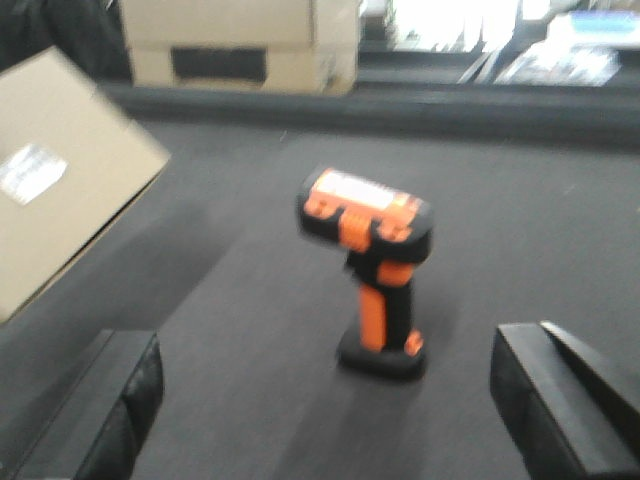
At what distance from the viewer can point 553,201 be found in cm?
69.5

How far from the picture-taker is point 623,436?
76 millimetres

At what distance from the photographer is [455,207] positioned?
2.300 ft

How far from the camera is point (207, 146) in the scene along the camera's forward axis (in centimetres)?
100.1

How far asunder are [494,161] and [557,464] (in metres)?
0.81

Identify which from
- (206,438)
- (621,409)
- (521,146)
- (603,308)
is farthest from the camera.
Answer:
(521,146)

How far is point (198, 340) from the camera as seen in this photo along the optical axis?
19.61 inches

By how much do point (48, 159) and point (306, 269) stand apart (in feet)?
0.96

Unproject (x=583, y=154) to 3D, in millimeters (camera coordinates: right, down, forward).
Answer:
(440, -115, 831)

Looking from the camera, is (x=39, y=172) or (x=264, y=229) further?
(x=264, y=229)

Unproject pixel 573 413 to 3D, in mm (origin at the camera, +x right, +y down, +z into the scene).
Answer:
(41, 31, 81)

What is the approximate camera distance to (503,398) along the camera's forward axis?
3.98 inches

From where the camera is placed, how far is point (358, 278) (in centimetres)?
39.1

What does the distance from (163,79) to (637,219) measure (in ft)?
3.23

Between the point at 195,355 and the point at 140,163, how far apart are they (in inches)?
7.82

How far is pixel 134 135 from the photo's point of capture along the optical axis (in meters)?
0.52

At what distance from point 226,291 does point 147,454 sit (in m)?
0.21

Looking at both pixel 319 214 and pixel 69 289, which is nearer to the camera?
pixel 319 214

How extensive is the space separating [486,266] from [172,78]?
0.87m

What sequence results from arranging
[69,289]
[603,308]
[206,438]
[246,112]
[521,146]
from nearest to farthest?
[206,438] < [603,308] < [69,289] < [521,146] < [246,112]

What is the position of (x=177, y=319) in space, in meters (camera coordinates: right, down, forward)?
(-0.150, 0.102, 0.529)

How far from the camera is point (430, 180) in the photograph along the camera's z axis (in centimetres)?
78.6

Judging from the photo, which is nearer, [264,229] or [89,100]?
[89,100]
